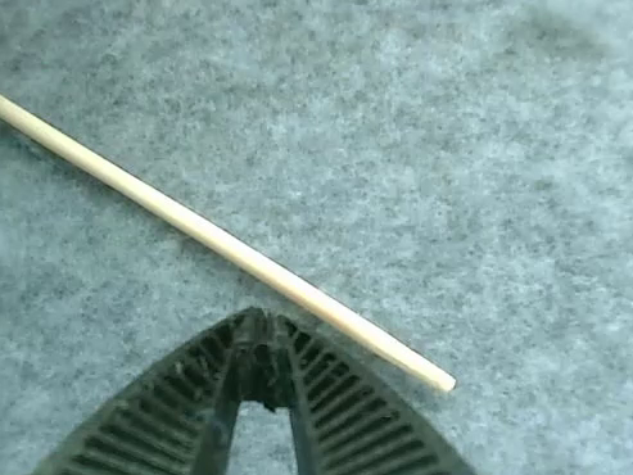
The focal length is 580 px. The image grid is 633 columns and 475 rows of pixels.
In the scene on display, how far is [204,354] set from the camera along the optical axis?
0.109m

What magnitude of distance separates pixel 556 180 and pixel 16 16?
0.541 ft

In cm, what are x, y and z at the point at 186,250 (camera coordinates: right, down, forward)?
(-3.5, 0.4, 15.4)

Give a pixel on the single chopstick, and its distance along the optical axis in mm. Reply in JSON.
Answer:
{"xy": [172, 208], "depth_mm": 154}

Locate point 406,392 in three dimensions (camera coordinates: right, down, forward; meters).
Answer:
(0.022, 0.038, 0.146)

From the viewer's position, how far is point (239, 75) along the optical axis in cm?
16.5

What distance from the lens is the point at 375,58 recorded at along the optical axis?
0.166 meters

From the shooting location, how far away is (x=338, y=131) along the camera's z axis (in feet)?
0.529

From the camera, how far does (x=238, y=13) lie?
0.557 ft

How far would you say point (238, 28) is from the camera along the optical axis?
0.169 m

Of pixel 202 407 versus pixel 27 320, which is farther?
pixel 27 320

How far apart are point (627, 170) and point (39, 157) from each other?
161 mm

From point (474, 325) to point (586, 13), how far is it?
9.7 cm

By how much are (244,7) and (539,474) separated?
14.8cm

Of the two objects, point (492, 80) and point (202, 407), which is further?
point (492, 80)

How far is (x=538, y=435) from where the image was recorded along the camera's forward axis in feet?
0.467

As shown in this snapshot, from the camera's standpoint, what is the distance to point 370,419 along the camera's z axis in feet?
0.305
